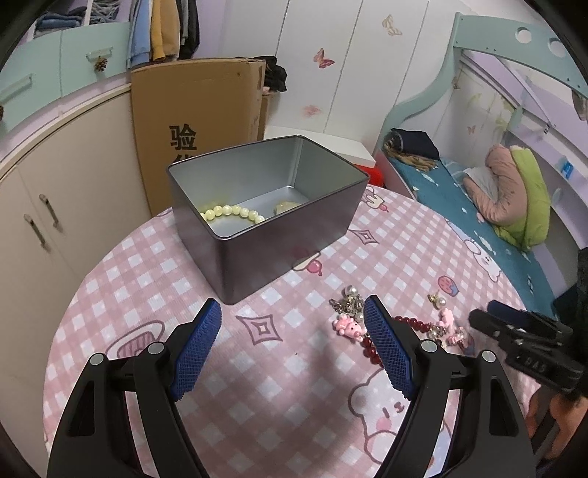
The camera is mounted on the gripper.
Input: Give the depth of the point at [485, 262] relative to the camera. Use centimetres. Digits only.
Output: 25
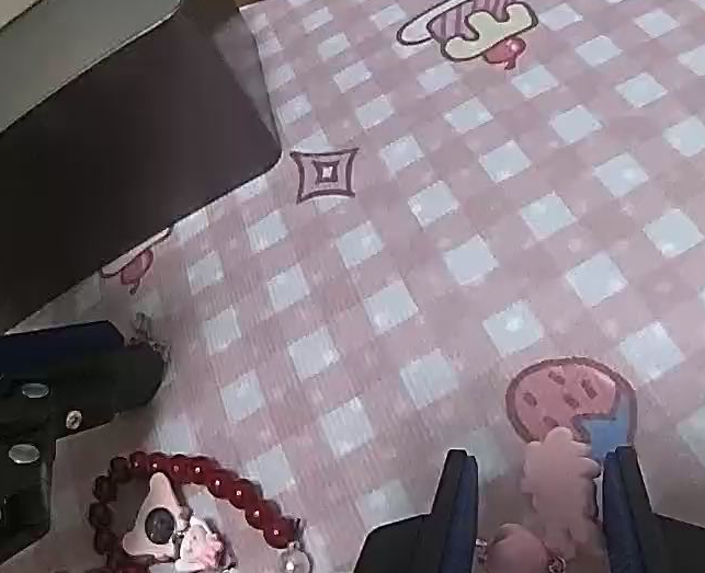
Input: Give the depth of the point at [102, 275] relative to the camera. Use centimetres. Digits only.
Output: 24
